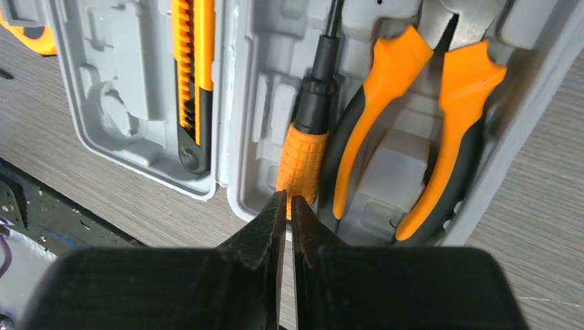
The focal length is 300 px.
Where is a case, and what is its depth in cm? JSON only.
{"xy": [112, 32], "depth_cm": 17.5}
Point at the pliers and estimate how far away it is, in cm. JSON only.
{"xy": [473, 75], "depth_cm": 10.3}
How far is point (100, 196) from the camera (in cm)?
28.2
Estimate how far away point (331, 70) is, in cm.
12.7
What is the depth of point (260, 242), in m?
0.08
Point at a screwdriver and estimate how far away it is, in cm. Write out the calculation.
Location: (307, 137)
Endpoints: (297, 105), (329, 112)
Apparent span = √((329 - 297)² + (112 - 105)²) = 33 px
True span ≈ 1.5 cm
Distance = focal length · true span / apparent span = 300 · 1.5 / 33 = 13.6 cm
